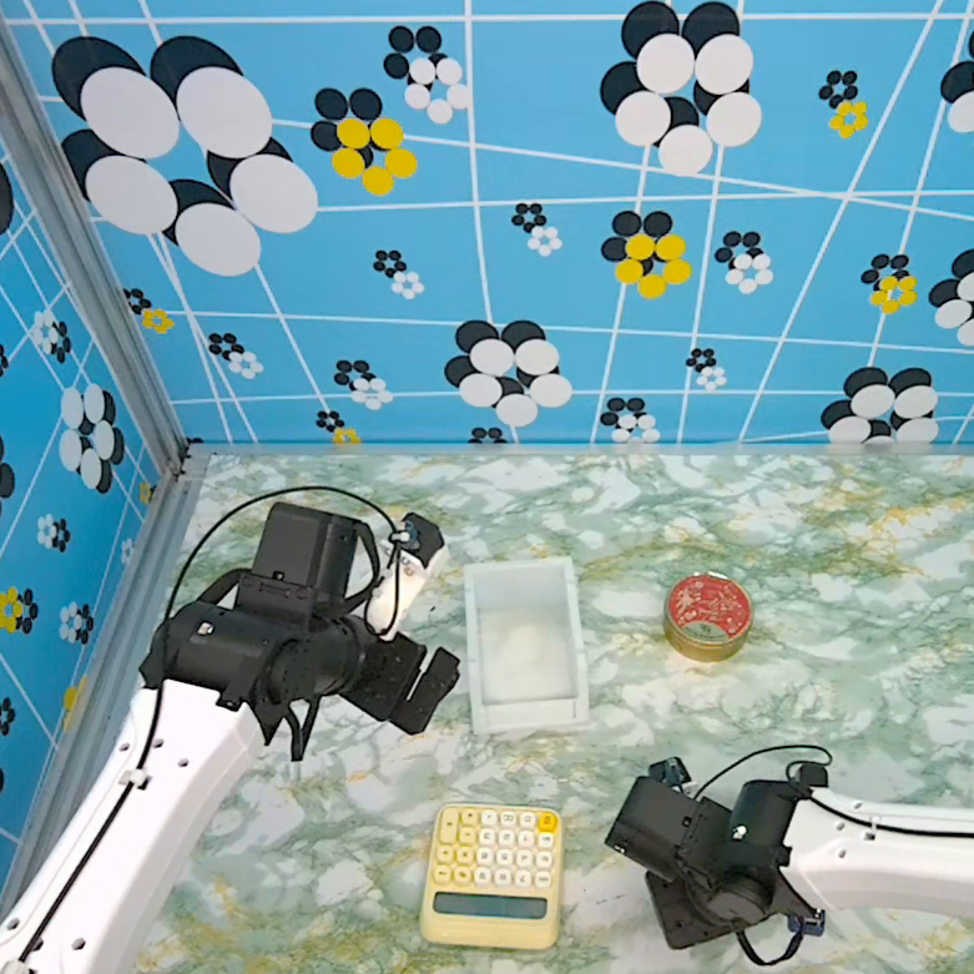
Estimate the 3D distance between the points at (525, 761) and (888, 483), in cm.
60.3
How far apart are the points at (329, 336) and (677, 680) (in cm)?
58.9
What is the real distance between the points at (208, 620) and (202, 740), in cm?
7.8
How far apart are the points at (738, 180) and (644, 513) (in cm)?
40.4
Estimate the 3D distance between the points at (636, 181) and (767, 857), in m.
0.706
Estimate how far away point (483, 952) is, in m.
0.831
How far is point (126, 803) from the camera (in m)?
0.459
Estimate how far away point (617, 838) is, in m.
0.684
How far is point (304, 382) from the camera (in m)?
1.189
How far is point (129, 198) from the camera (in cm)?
98.4
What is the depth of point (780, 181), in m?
0.977
